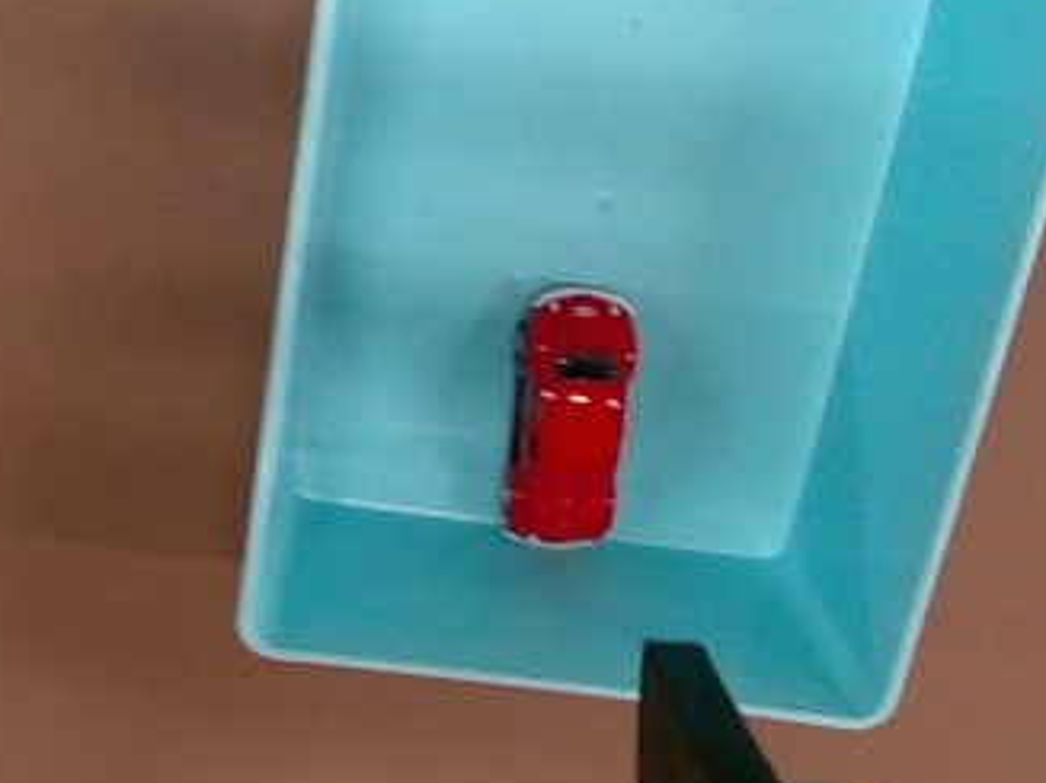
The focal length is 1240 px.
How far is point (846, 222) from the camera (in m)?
0.498
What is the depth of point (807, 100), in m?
0.485
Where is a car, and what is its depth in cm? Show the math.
Location: (577, 337)
Edge pixels: (560, 543), (584, 289)
Apparent size = √((584 - 560)² + (543 - 289)²) = 255 px
Real size ≈ 10.3 cm
Distance = focal length · real size / apparent size = 1240 · 10.3 / 255 = 50.1 cm
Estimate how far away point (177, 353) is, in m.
0.517
